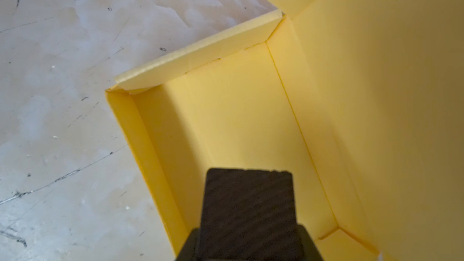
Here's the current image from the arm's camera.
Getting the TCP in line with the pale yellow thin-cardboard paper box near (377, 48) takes 52 mm to the right and 57 mm up.
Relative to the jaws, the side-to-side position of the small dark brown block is 3 mm to the right.
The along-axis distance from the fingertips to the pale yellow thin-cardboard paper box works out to 33 mm.
